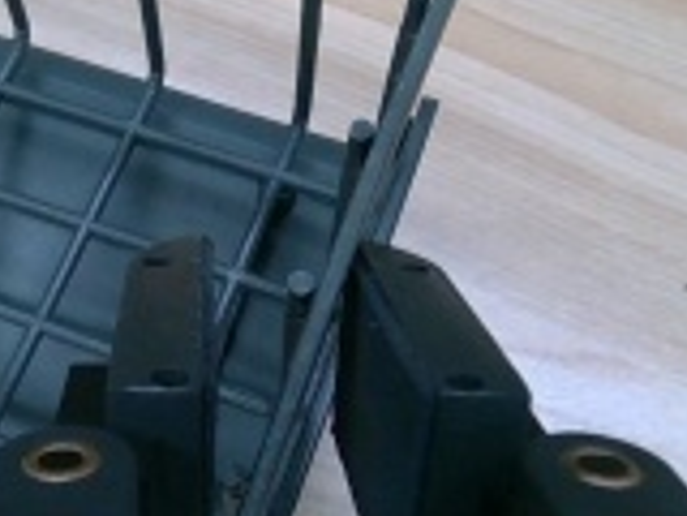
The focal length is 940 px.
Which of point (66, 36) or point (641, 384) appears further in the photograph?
point (66, 36)

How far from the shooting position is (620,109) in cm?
22.9

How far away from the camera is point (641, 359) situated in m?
0.204

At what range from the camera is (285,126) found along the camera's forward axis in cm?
20.3

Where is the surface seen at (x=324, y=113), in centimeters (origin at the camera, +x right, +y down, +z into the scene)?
(-0.5, -3.4, 22.2)

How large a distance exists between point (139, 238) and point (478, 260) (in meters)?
0.075

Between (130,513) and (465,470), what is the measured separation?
0.095 ft

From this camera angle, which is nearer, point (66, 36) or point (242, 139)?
point (242, 139)

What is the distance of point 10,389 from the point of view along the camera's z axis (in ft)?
0.554

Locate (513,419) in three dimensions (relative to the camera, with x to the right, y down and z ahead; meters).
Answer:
(0.013, 0.013, 0.077)

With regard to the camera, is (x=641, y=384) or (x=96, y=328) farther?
(x=641, y=384)

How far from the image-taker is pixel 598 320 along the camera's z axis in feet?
0.678

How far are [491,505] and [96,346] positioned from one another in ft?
0.356

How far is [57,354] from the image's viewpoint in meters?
0.175

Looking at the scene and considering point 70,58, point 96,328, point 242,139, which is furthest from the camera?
point 70,58

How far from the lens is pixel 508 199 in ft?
0.711

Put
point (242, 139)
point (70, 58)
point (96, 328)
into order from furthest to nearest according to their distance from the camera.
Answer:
1. point (70, 58)
2. point (242, 139)
3. point (96, 328)

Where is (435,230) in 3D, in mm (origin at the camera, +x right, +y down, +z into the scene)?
(20, -6, 213)

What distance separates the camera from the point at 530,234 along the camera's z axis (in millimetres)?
214

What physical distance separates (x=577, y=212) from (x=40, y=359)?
121 mm

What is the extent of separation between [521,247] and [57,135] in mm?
103

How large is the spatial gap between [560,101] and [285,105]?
0.064 metres

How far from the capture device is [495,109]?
226 mm
